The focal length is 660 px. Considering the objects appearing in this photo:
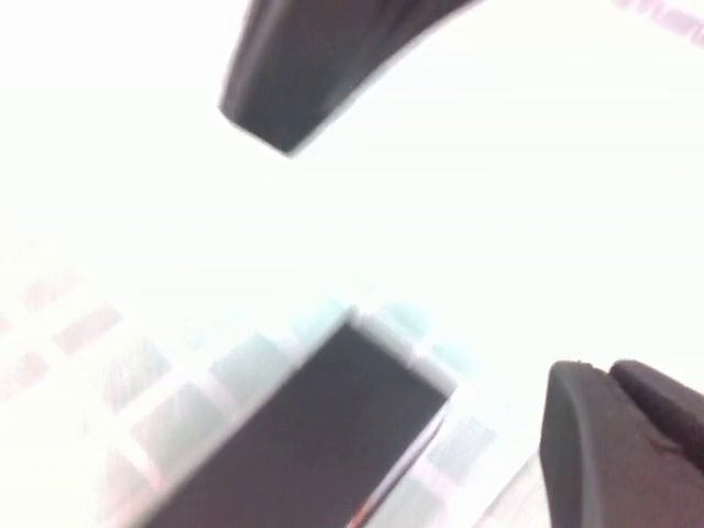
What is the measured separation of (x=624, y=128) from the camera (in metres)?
0.502

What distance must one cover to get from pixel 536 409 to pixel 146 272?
233mm

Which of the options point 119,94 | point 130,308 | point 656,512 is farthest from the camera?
point 119,94

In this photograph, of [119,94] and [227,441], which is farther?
[119,94]

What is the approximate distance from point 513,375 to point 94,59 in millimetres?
377

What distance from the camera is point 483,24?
574mm

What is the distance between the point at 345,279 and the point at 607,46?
0.341 metres

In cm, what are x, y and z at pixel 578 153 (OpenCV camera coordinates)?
(16.6, -8.6, 48.2)

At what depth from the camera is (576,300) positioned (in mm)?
404

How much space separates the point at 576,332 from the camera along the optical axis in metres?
0.391

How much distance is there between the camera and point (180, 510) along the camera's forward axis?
277 millimetres

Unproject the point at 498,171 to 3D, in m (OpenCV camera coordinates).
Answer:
(0.105, -0.071, 0.465)

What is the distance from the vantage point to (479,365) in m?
0.372

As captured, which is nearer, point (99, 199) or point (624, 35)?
point (99, 199)

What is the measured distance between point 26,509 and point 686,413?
0.300m

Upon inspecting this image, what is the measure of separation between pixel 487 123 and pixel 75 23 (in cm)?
32.8

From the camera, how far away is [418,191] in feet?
1.468

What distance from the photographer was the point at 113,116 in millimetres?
466

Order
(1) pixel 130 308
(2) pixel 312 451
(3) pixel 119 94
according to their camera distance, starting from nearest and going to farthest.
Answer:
(2) pixel 312 451
(1) pixel 130 308
(3) pixel 119 94

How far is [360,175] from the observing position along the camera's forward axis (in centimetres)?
45.2

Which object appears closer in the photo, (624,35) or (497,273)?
(497,273)

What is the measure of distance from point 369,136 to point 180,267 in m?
0.169

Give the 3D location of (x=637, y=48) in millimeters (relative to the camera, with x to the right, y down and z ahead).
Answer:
(246, -191, 570)
